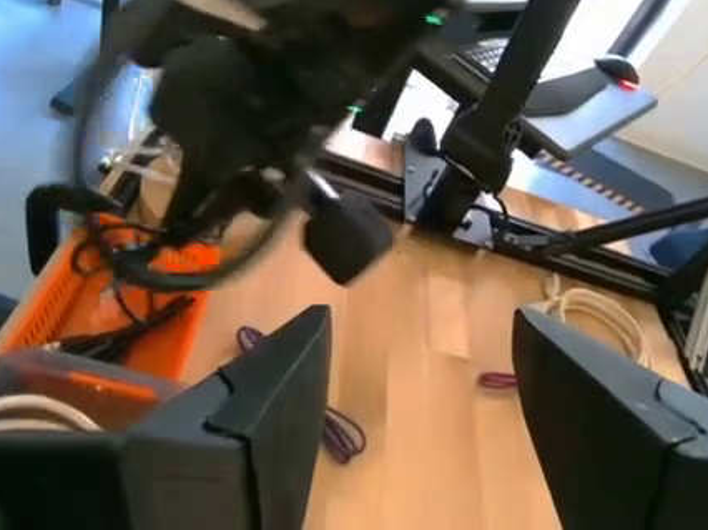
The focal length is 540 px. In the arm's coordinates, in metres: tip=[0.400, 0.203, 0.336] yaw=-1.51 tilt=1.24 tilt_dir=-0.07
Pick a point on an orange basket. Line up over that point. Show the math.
Orange basket: at (68, 308)
Spot straight below the gripper: below the image
Offset right in the image ≈ -0.161 m
Offset up in the image ≈ 0.224 m
Image right, in the arm's axes = (cos(yaw), sin(yaw)) = (cos(-1.51), sin(-1.51)) = (0.061, -0.998)
Image up, in the arm's axes = (-sin(yaw), cos(yaw)) = (0.998, 0.061)
Move = offset right × image right + offset up × image up = -0.161 × (0.061, -0.998) + 0.224 × (0.998, 0.061) = (0.214, 0.174) m
New position = tip + move = (0.400, 0.203) + (0.214, 0.174) = (0.614, 0.377) m
Length of the move = √(0.214² + 0.174²) = 0.276 m
Lined up before the move (within 0.02 m)? 0.276 ≥ 0.02, so no
